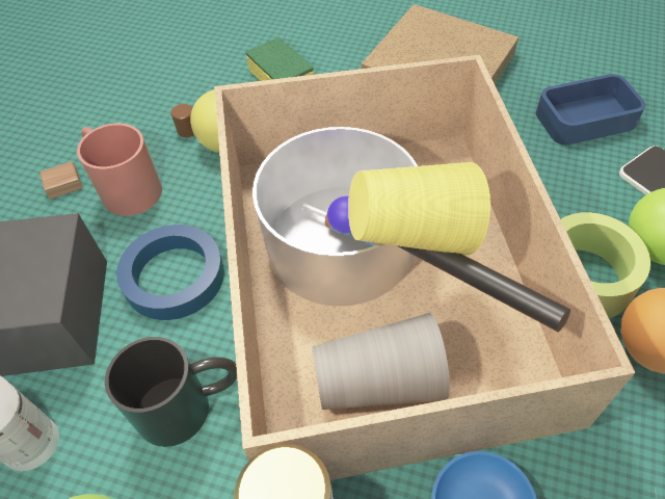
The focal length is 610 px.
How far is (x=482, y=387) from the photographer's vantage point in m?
0.58

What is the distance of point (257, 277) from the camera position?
66.7cm

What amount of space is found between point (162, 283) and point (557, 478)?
0.44 meters

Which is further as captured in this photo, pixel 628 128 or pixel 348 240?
pixel 628 128

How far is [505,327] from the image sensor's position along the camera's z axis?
617 millimetres

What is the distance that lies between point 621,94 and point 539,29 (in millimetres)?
187

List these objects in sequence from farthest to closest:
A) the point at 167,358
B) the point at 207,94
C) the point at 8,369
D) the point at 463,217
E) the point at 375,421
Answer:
the point at 207,94 → the point at 8,369 → the point at 167,358 → the point at 463,217 → the point at 375,421

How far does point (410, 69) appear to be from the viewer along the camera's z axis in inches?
26.99

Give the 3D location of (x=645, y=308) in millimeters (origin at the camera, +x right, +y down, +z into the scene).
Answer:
(291, 55, 553)

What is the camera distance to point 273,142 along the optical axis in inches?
29.27

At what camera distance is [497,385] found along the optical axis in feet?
1.91

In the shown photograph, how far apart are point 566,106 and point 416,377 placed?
48.3cm

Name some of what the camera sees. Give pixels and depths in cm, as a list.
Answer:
- block (60, 180): 74.0 cm
- sponge (276, 61): 83.7 cm
- mug (155, 381): 59.2 cm

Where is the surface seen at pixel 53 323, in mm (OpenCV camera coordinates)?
(-242, 65, 550)

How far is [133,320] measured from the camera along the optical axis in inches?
25.41

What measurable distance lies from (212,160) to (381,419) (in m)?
0.45

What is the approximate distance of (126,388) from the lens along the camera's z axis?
0.55m

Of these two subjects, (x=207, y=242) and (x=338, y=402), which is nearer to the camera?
(x=338, y=402)
